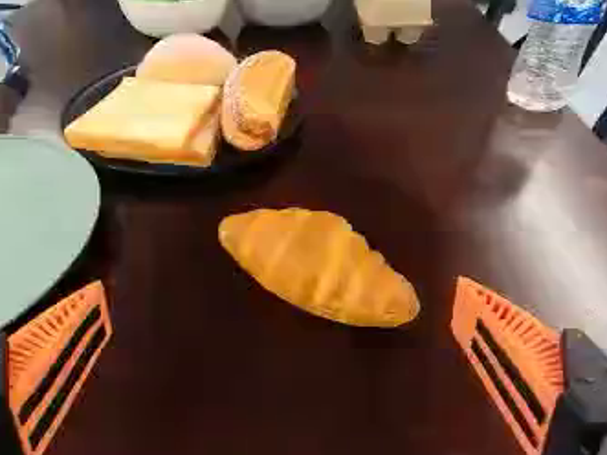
Tell me the actual length of the orange-brown croissant.
[A] 25.9 cm
[B] 7.3 cm
[C] 13.8 cm
C
Does the width of the orange-brown croissant exceed 3.3 cm?
[A] No
[B] Yes
B
I need to know which is nearer the camera, the upright bottle or the orange-brown croissant.
[A] the orange-brown croissant
[B] the upright bottle
A
Which sits further from the lens, the small beige carton or the table?
[A] the table
[B] the small beige carton
B
i need the depth for the black plate
[A] 21.8 cm
[B] 38.4 cm
B
